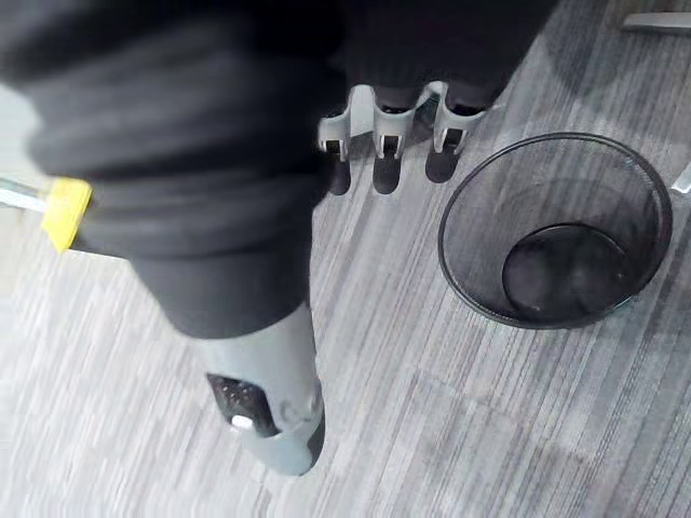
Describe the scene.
A black and grey robot hand with several fingers reaches over a streaked grey carpet. An apparently empty black mesh bin stands to the right, and something yellow with a metallic part is at the left edge.
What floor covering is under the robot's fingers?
Carpet
Is the bin at column 557, row 232 less than 0.95 m from the camera?
yes
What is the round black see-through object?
A mesh waste bin
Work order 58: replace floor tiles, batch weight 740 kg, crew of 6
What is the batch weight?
The batch weight is 740 kg.
